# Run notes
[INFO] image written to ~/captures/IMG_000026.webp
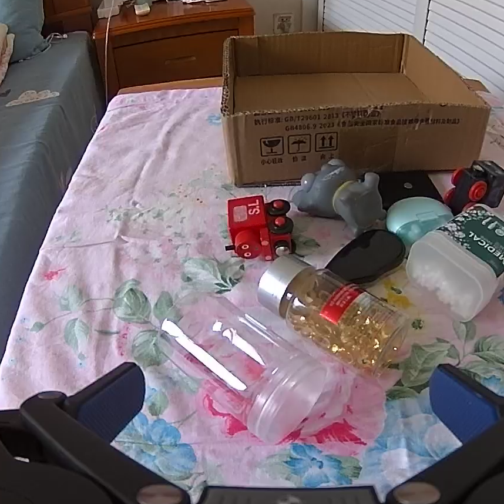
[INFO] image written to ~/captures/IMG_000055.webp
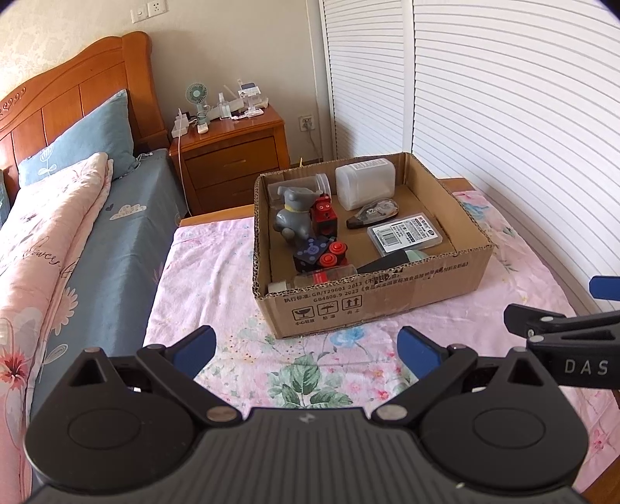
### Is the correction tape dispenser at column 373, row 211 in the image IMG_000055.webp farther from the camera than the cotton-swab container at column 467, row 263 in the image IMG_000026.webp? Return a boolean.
true

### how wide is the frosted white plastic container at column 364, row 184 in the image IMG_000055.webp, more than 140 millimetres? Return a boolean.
false

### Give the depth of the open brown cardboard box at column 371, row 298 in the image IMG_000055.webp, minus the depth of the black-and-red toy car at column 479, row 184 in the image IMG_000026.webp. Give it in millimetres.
-60 millimetres

